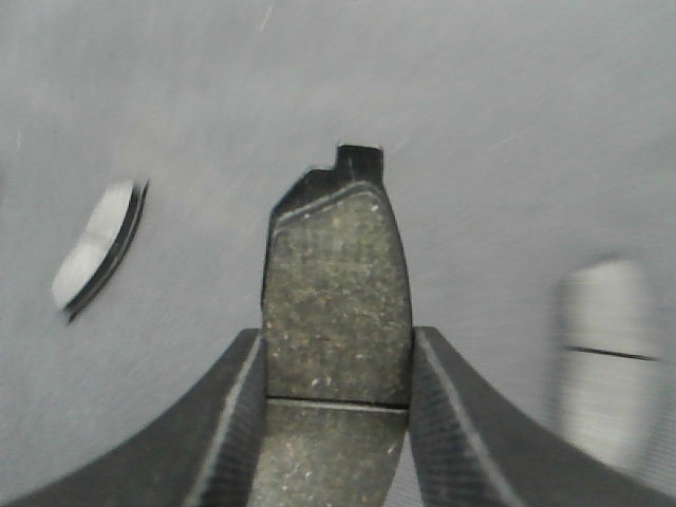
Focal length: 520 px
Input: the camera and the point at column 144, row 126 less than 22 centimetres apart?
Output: no
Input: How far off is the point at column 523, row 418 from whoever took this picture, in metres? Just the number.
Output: 0.082
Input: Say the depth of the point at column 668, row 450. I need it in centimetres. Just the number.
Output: 24.4
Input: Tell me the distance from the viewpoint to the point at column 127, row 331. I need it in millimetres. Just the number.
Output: 360
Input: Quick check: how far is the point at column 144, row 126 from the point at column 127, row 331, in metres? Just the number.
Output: 0.173
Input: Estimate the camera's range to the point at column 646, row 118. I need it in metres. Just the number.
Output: 0.313
